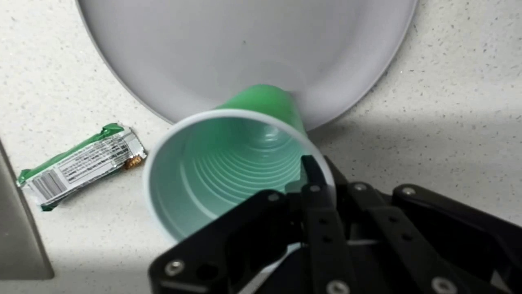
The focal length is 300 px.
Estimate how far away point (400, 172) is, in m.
0.301
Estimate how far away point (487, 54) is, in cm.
25.2
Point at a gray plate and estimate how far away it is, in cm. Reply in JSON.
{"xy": [187, 50], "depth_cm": 25.9}
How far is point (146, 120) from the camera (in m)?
0.291
